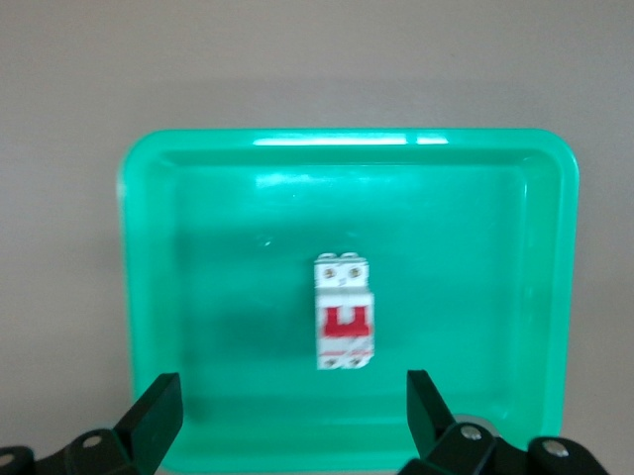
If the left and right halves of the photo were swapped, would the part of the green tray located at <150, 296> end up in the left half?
no
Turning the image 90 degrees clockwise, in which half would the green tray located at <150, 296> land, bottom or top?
top
